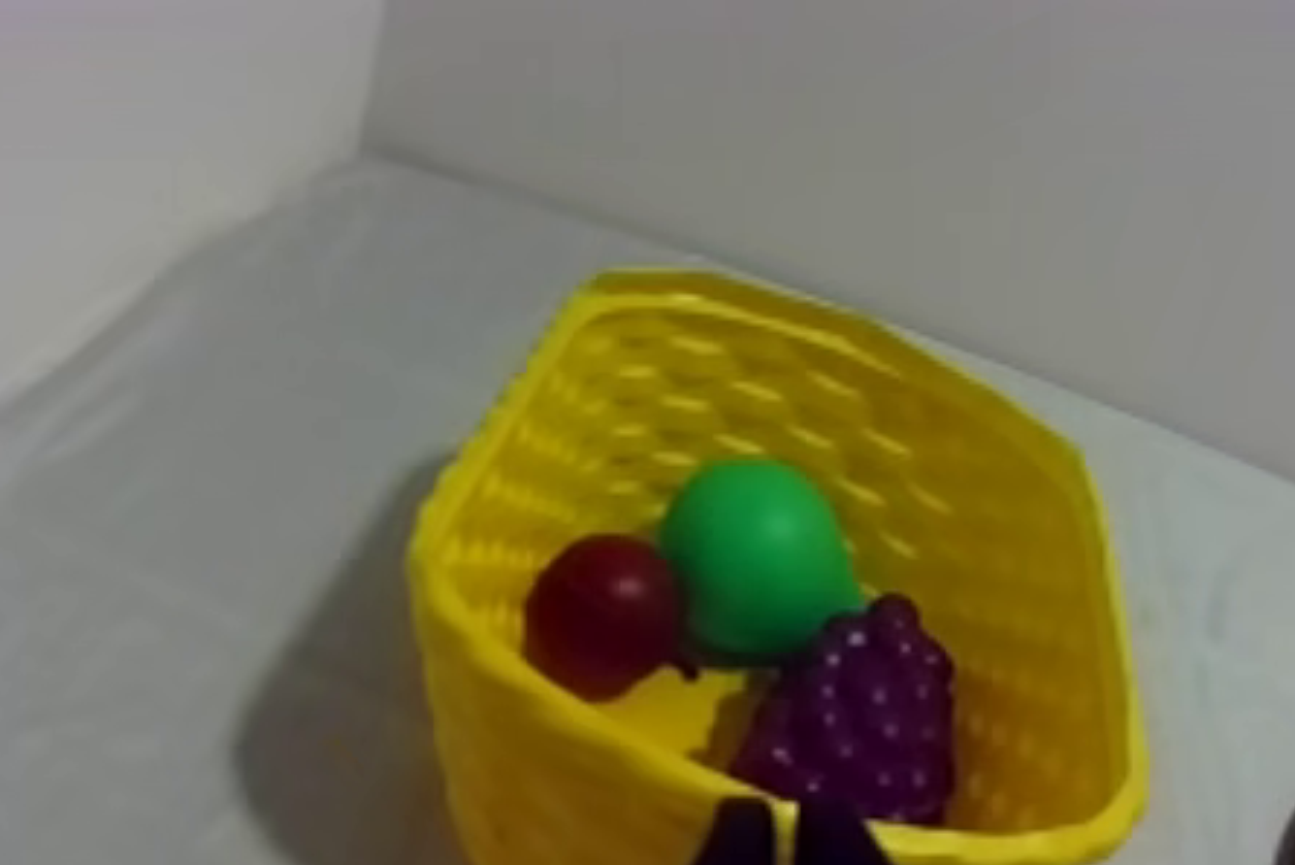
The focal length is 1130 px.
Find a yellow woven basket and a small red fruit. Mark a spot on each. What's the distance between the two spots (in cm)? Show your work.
Yellow woven basket: pixel (694, 371), depth ≈ 39.8 cm
Small red fruit: pixel (606, 607), depth ≈ 33.9 cm
Offset in the image plane ≈ 8.4 cm
Depth offset = 39.8 − 33.9 = 5.9 cm
Straight-line distance = √(offset in the image plane² + depth offset²) = √(8.4² + 5.9²) = 10.3 cm
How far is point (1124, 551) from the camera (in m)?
0.519
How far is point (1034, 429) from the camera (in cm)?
37.0
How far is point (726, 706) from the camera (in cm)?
36.9
